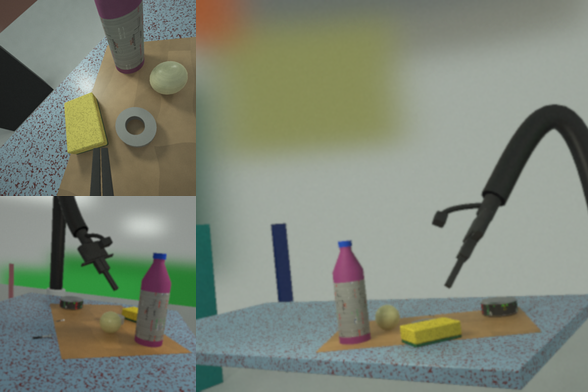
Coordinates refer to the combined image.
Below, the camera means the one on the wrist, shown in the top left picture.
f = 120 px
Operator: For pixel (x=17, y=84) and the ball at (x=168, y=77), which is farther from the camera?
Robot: Pixel (x=17, y=84)
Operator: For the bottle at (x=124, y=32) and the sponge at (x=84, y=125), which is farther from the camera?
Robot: The sponge
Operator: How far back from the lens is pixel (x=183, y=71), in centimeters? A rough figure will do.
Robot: 18 cm
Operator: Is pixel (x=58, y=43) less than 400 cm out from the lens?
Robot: Yes
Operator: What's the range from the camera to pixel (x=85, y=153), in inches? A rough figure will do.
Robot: 9 in
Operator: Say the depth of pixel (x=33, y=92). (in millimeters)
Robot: 1326 mm
